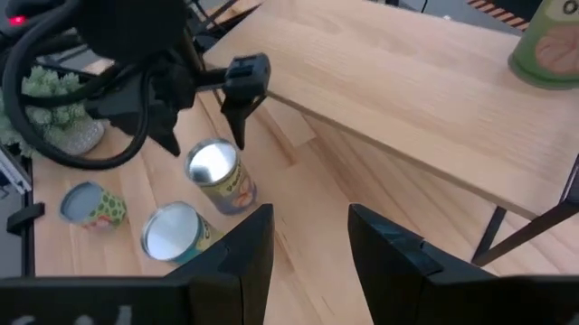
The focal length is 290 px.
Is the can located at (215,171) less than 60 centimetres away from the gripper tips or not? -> Yes.
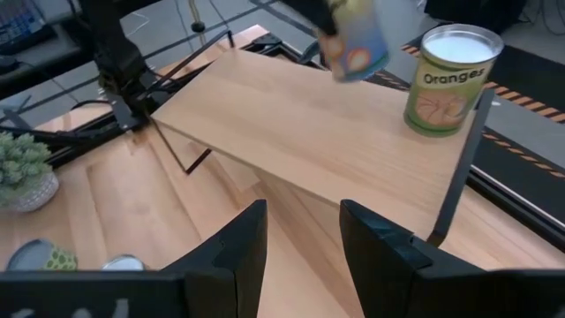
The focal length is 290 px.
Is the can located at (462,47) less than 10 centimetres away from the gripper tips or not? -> No.
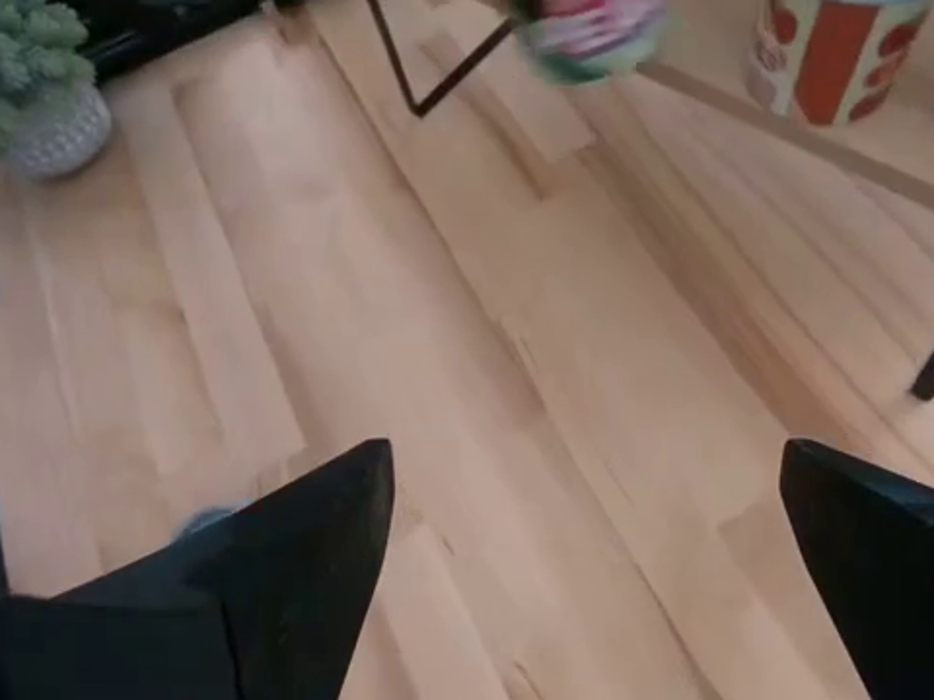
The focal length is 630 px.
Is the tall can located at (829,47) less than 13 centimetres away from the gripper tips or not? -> No.
